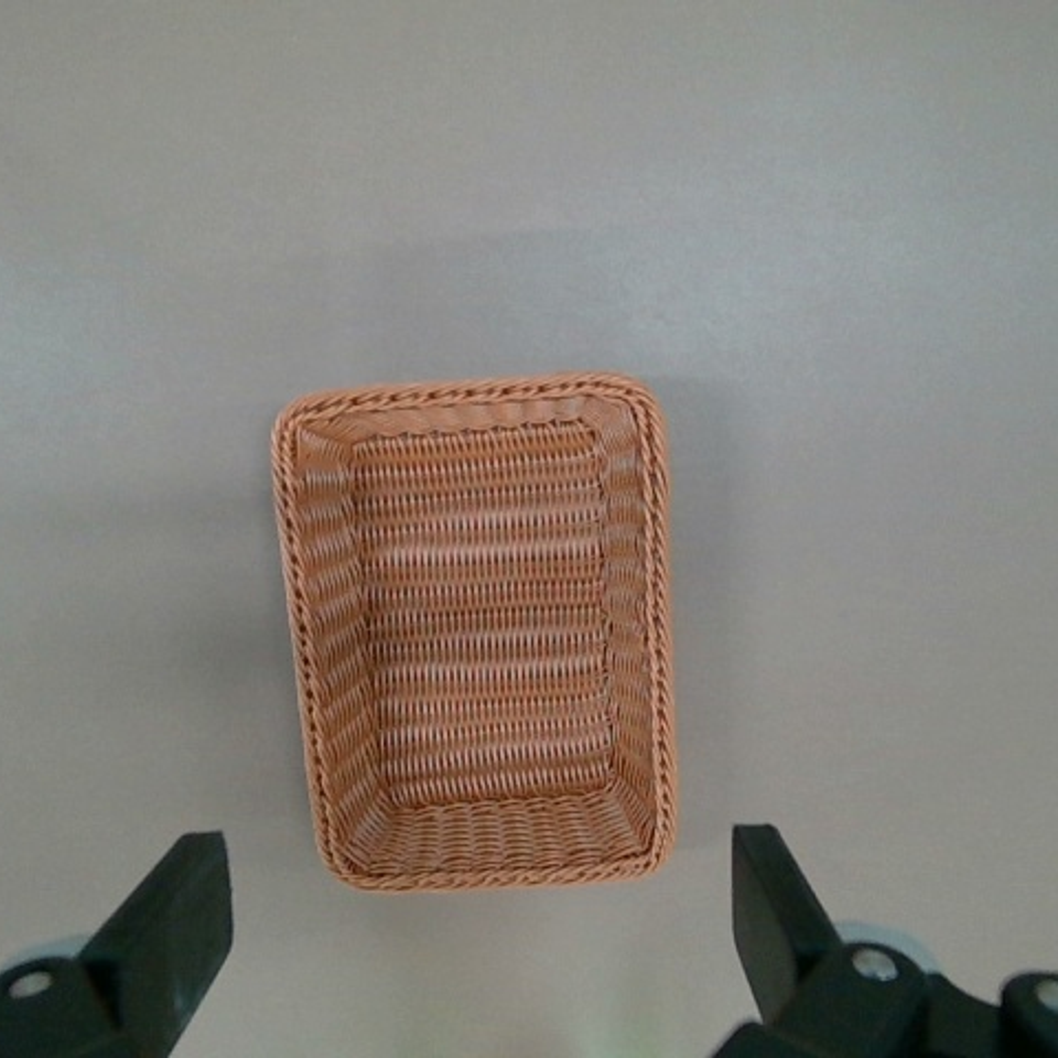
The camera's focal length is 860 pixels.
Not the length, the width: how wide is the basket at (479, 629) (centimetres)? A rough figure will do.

24 centimetres

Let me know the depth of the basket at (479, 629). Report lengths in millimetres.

The basket at (479, 629) sits about 602 millimetres away.

